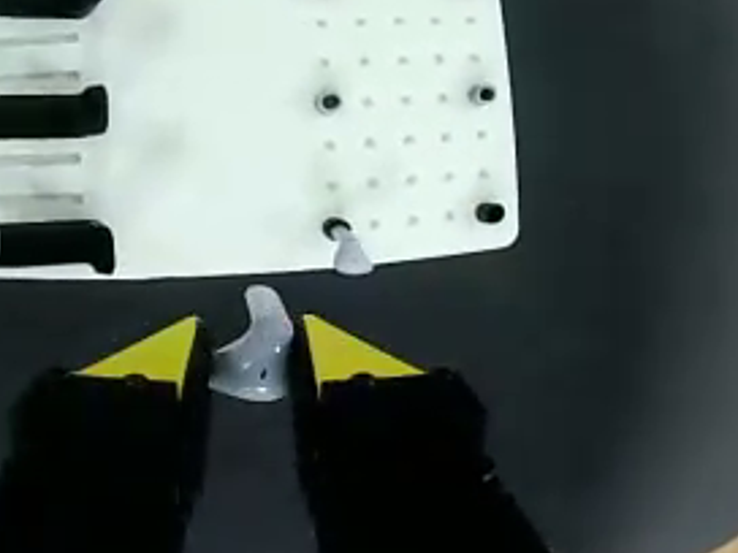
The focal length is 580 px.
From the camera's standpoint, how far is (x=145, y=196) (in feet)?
0.824

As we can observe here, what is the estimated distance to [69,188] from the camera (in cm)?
24.2

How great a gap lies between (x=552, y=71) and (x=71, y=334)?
29.0 centimetres

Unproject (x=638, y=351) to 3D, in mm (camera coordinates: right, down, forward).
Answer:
(175, 58, 345)

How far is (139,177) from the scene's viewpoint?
249 millimetres

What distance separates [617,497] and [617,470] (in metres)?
0.027

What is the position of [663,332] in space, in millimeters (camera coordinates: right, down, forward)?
(195, 49, 348)

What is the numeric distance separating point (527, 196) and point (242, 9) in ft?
0.585

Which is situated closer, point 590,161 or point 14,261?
point 14,261

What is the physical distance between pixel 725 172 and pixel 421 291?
0.773 feet

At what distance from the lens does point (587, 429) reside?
347 millimetres

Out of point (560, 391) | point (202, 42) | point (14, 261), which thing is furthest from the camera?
point (560, 391)

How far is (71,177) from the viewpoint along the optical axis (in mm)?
241

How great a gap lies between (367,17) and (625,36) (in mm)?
166

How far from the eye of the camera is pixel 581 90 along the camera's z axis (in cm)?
30.1

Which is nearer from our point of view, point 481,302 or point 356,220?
point 356,220

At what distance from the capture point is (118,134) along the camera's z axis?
24.2 cm

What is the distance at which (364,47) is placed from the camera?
26.2 cm

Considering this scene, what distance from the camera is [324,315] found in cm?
28.9

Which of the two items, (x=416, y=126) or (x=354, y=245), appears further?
(x=416, y=126)

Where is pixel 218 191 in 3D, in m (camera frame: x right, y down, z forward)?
(-0.070, -0.039, 0.259)

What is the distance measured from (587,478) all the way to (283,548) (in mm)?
197

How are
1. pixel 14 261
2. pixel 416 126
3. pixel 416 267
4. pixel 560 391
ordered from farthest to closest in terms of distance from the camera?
pixel 560 391, pixel 416 267, pixel 416 126, pixel 14 261
